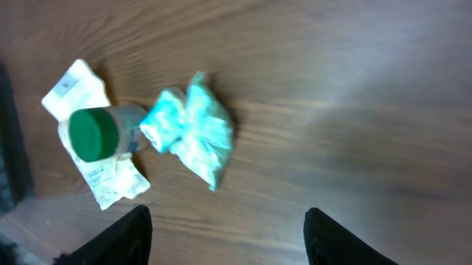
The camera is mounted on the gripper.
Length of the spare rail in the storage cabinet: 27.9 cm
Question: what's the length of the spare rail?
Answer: The spare rail is 27.9 cm long.

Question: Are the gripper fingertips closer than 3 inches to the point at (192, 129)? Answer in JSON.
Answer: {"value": false}

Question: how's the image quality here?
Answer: Blurry and fairly dim

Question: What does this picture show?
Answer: It's a gripper's view of a brown surface holding a small green-topped container, a white wrapper-like item and a crumpled pale teal piece.

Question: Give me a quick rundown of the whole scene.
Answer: A small container with a green top sits on a brown wood-look surface, with a white wrapper-like item beside it and a crumpled light teal piece to its right. Two dark gripper fingers show at the bottom edge. The right side of the surface is mostly clear.

